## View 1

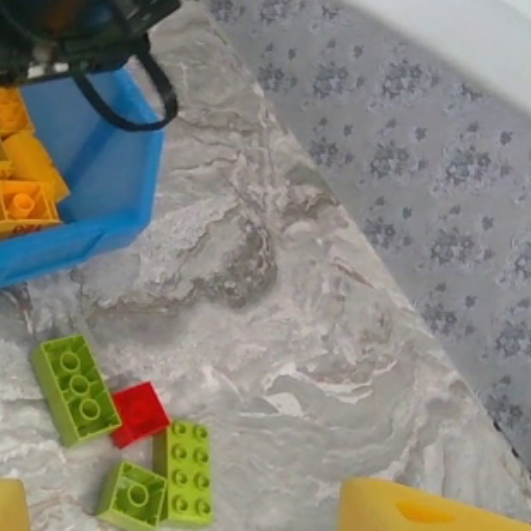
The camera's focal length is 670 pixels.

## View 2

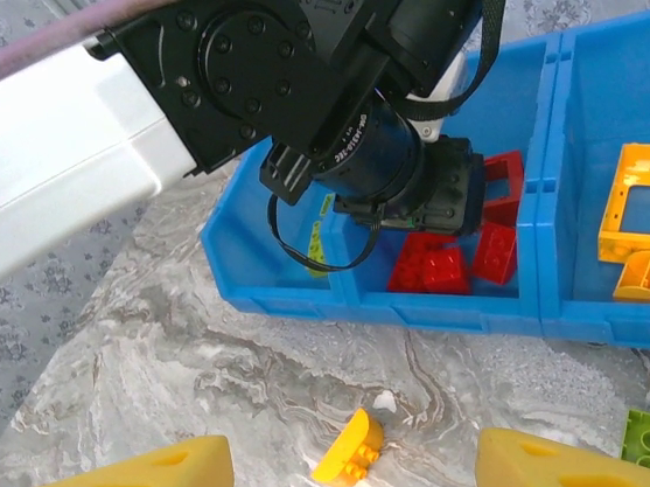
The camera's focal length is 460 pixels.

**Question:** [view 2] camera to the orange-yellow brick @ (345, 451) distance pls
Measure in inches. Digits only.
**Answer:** 13.4

